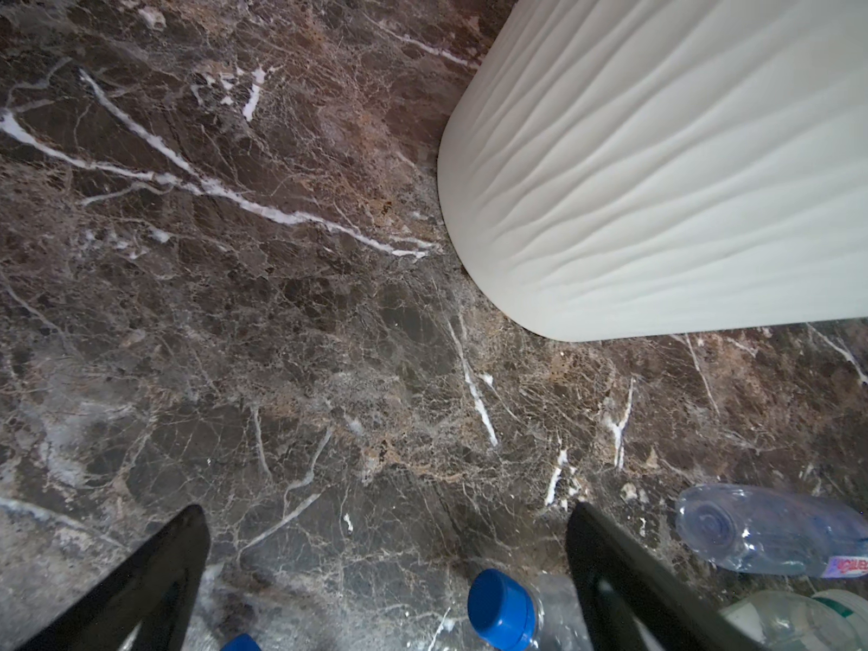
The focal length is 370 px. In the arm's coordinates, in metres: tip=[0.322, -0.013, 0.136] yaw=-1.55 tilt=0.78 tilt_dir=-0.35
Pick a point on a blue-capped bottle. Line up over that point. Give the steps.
Blue-capped bottle: at (502, 609)
Spot straight below the gripper: (305, 466)
Error right in the image ~ 0.095 m
Error up in the image ~ -0.063 m
Image right, in the arm's axes = (cos(yaw), sin(yaw)) = (cos(-1.55), sin(-1.55)) = (0.021, -1.000)
Image up, in the arm's axes = (-sin(yaw), cos(yaw)) = (1.000, 0.021)
Move = error right * image right + error up * image up = 0.095 * (0.021, -1.000) + (-0.063) * (1.000, 0.021) = (-0.061, -0.096) m
New position = tip + move = (0.322, -0.013) + (-0.061, -0.096) = (0.261, -0.109) m
Distance to move = sqrt((-0.061)**2 + (-0.096)**2) = 0.114 m
Lined up before moving (within 0.02 m)? 0.114 >= 0.02, so no
